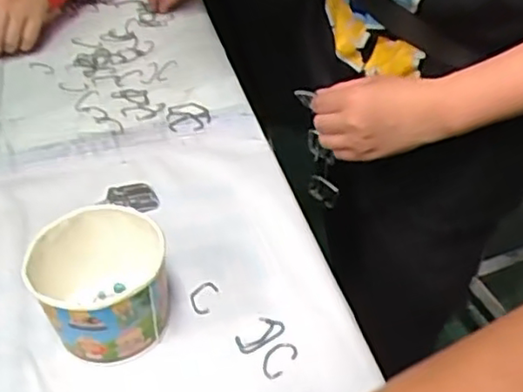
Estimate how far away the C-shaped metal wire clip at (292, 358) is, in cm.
46.2
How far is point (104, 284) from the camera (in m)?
0.43
